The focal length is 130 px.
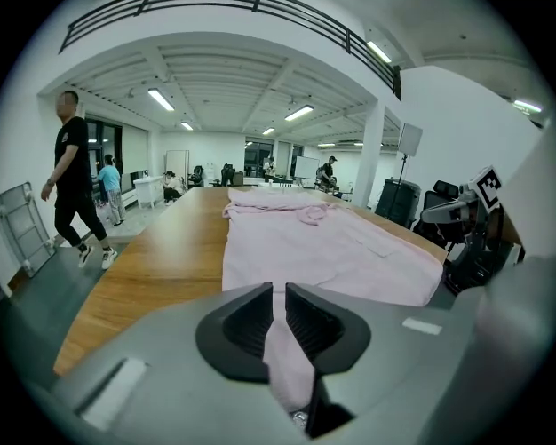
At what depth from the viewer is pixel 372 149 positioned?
1.805 m

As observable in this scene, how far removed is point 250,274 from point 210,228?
0.204 metres

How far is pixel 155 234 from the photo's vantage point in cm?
26.9

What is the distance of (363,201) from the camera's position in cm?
214.6

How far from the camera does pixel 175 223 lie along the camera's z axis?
1.093ft

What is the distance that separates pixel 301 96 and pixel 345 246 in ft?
11.488

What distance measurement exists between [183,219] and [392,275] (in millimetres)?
550

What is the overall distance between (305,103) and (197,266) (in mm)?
3945

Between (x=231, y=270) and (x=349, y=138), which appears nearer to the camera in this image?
(x=231, y=270)

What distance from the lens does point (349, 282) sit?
20.0 centimetres

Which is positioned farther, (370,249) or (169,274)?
(370,249)

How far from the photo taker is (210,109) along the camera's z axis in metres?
3.052

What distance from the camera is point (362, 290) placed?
0.601 ft

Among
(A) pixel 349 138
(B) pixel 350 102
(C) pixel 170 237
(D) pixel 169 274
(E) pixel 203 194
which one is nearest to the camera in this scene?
(D) pixel 169 274

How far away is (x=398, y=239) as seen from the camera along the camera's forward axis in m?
0.357

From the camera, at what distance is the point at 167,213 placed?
386 millimetres

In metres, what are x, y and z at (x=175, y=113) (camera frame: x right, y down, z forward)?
(-3.297, -3.502, 2.889)

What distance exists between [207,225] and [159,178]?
15.536 feet

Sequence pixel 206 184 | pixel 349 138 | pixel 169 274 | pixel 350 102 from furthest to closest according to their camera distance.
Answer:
pixel 206 184, pixel 349 138, pixel 350 102, pixel 169 274

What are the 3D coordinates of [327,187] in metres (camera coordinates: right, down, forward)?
(1.554, -1.088, 4.009)

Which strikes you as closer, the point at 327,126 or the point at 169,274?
the point at 169,274

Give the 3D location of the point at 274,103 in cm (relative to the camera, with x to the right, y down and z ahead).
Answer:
(-7.2, -310.8, 278.9)

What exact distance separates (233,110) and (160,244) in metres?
4.752
